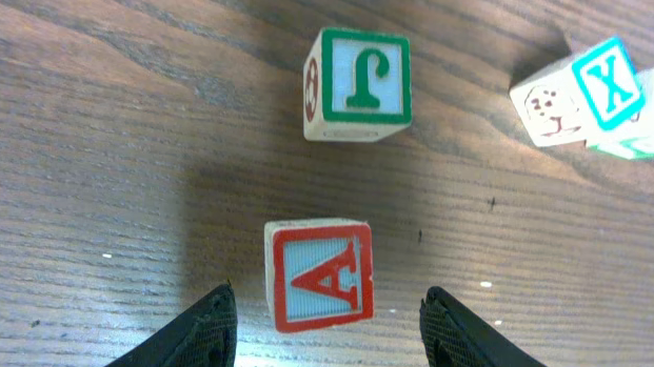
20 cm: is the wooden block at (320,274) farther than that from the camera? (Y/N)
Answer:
N
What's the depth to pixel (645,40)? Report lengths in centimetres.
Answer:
18
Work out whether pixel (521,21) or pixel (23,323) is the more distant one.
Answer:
pixel (521,21)
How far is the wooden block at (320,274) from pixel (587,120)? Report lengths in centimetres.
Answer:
12
